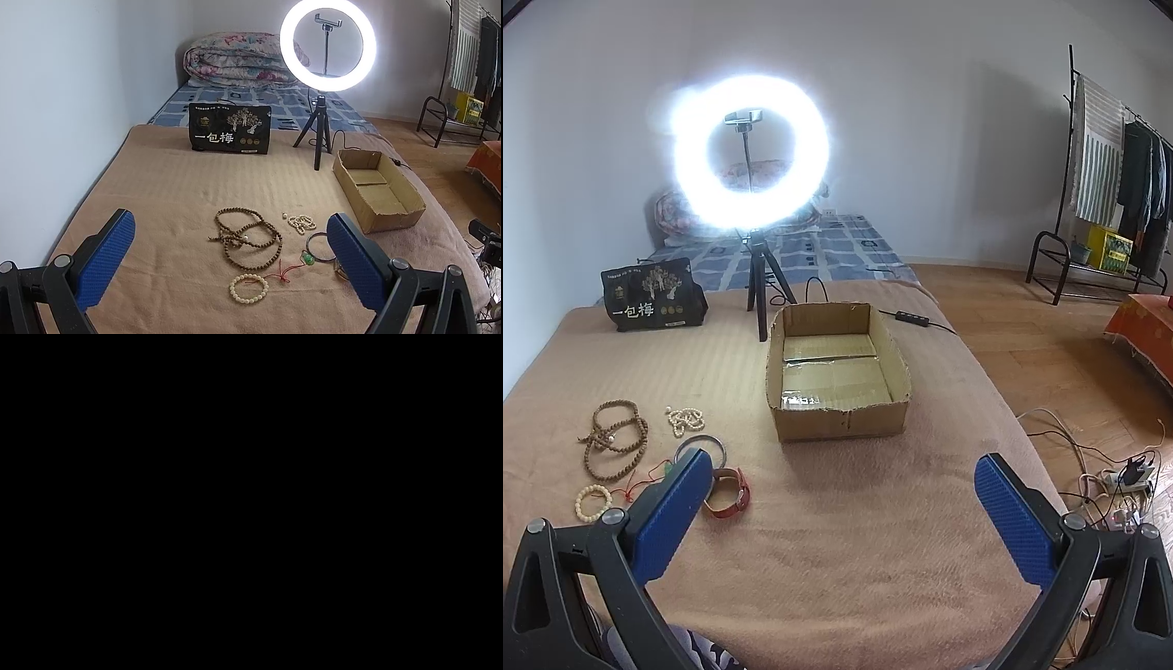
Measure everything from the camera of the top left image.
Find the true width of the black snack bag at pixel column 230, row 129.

0.145 m

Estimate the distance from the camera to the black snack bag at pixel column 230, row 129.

0.665 m

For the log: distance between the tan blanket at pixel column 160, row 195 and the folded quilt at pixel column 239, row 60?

1.011 m

